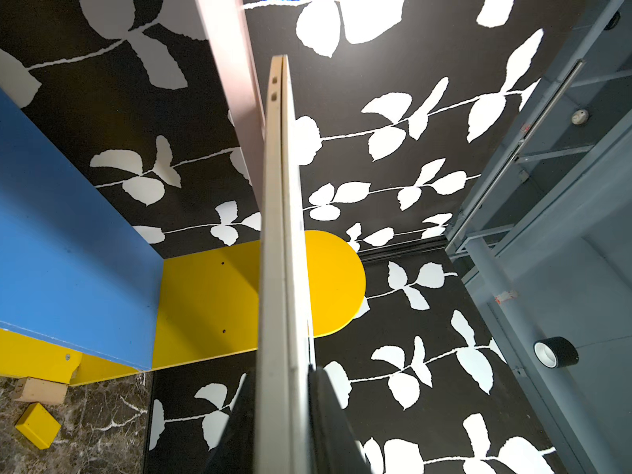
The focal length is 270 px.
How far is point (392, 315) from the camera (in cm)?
80.7
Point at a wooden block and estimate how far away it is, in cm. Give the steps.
Position in the image: (47, 392)
Edges: (15, 387), (64, 396)
Size in pixels = √((64 - 15)² + (396 - 387)²) = 50 px
Real size ≈ 6.9 cm
Distance = focal length · real size / size in pixels = 270 · 6.9 / 50 = 37.3 cm
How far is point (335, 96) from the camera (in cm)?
45.3
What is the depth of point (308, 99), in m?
0.451
